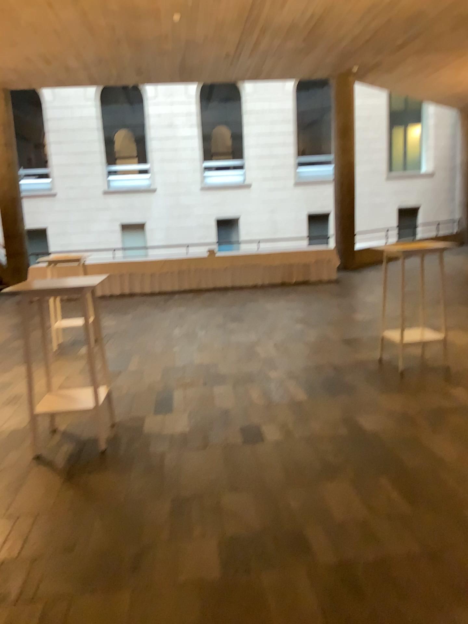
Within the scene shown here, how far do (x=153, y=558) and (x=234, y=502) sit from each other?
23.6 inches

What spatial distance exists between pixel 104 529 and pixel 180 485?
1.80 ft

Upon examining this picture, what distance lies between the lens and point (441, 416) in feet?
13.0

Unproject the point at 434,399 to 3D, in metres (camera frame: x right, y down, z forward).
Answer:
(1.67, 0.79, 4.32)

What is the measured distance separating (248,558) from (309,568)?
285 millimetres

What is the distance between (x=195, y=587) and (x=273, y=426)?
178cm

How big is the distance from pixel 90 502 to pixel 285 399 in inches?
79.0

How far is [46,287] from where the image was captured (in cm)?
357

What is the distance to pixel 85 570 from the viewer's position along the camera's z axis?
94.3 inches

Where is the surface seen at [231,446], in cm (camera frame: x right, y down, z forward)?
(-1, 99, 363)

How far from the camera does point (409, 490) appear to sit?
2.96 metres

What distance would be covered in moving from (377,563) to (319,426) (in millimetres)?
1567

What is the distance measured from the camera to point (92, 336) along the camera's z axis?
375cm

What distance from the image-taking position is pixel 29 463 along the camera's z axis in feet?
11.7

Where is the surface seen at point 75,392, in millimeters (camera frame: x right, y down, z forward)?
(-1207, 669, 3969)

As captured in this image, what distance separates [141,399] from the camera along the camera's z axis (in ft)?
15.3

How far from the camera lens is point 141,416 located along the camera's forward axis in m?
4.27

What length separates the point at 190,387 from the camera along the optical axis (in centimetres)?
494
